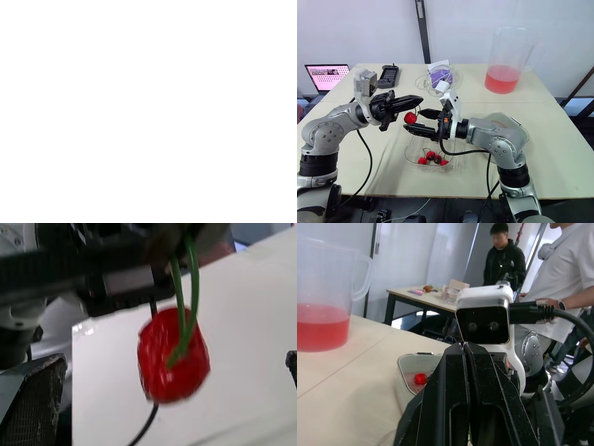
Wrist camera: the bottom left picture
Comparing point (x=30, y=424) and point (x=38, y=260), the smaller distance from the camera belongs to point (x=30, y=424).
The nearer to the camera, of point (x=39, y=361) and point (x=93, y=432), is point (x=39, y=361).
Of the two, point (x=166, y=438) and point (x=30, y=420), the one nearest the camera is point (x=30, y=420).
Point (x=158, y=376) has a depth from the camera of 0.10 m.
